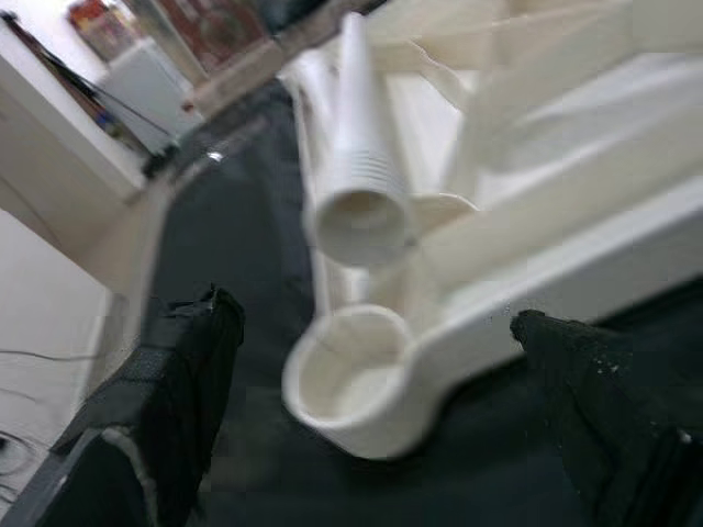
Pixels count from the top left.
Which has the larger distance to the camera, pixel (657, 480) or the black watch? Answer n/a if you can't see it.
n/a
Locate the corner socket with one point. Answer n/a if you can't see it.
(352, 380)
